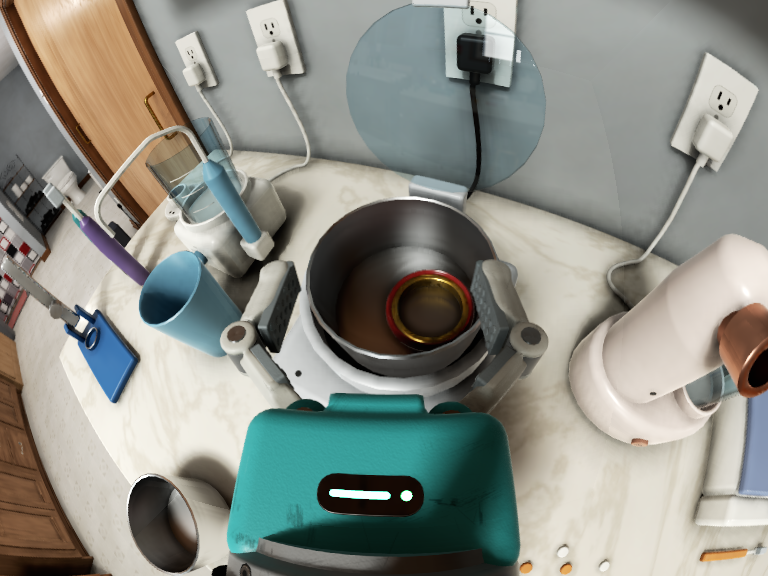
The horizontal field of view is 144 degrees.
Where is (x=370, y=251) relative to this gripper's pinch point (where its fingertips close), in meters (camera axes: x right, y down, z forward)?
(-0.013, -0.029, 0.171)

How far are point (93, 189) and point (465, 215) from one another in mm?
5006

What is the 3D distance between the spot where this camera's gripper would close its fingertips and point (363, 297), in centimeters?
15.5

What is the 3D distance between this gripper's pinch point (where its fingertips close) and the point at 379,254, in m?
0.18

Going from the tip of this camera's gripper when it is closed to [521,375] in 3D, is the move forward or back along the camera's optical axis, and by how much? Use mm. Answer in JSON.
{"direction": "back", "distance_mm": 30}

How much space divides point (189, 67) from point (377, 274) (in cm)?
50.1

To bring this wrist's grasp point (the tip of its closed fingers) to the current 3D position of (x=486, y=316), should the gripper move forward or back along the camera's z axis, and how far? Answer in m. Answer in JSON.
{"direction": "back", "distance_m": 0.019}

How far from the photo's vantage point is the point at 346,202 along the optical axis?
41.7 cm

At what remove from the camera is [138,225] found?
1816mm

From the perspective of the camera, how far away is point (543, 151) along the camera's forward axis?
30.5cm

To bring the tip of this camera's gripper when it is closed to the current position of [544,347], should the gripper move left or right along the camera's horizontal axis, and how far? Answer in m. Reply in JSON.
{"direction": "right", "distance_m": 0.048}

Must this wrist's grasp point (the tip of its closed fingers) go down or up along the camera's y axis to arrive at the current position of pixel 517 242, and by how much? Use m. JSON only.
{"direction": "up", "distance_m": 0.050}

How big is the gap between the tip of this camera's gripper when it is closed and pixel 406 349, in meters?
0.14

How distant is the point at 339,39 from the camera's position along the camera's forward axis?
28.5cm

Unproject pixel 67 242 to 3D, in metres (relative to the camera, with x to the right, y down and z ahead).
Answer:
(-3.732, -0.537, 2.190)

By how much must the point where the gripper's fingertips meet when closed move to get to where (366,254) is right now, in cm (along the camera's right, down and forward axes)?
(-1.7, -2.6, 17.1)

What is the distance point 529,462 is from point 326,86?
504 millimetres

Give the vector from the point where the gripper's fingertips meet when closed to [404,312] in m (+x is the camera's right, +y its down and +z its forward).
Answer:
(0.017, 0.027, 0.140)

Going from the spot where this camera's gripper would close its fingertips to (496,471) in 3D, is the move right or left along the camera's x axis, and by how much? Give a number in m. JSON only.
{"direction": "right", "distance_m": 0.021}

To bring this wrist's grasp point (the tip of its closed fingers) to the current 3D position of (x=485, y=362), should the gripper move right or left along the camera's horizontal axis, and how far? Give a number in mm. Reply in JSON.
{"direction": "right", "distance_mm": 82}
